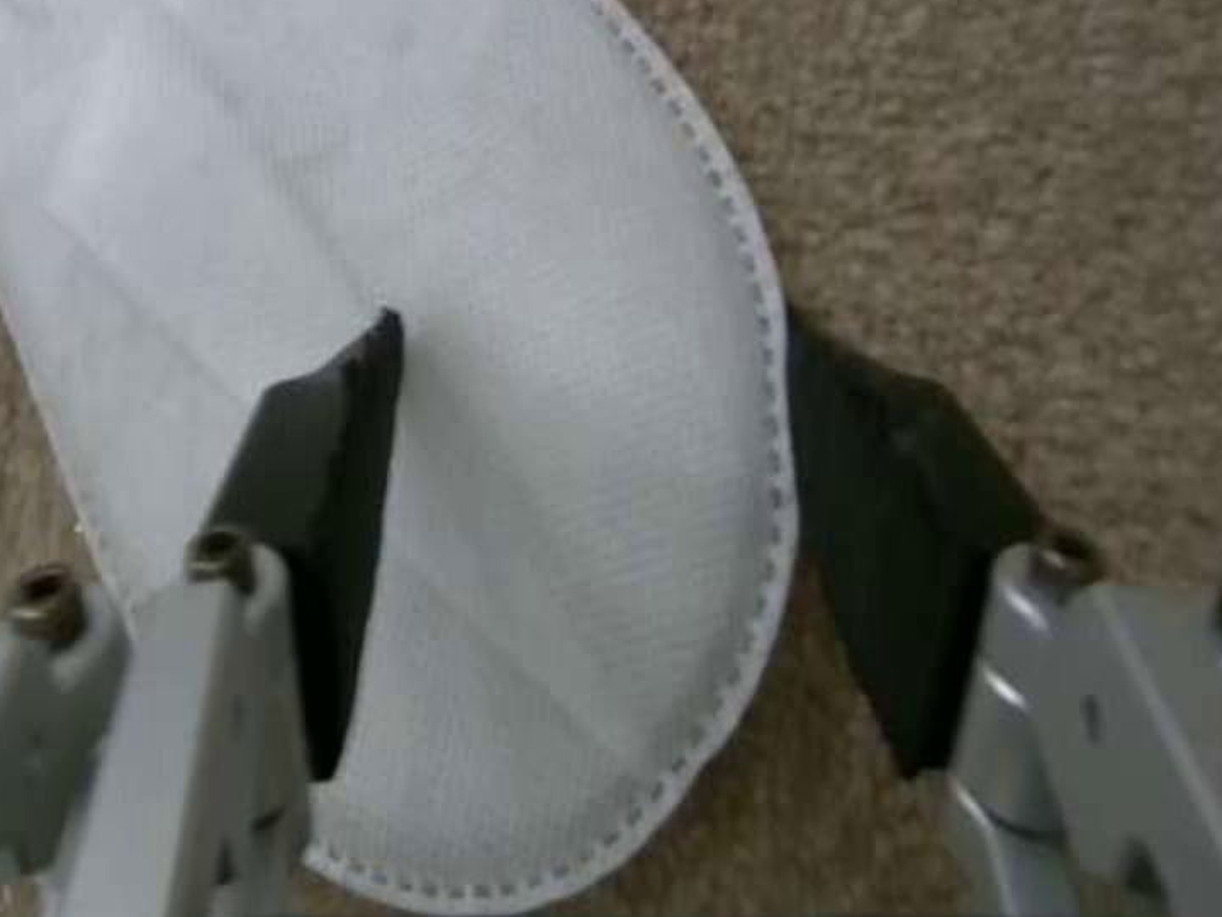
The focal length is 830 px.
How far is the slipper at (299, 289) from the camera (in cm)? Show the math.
Actual span ≈ 12.2 cm
Edges: (36, 396), (709, 124)
Span in the image = sqrt((709 - 36)^2 + (396 - 124)^2) = 726 px
Distance from the camera = focal length * actual span / span in the image = 830 * 12.2 / 726 = 13.9 cm
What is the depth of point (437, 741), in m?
0.123
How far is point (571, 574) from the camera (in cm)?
12.2
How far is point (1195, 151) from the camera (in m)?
0.116
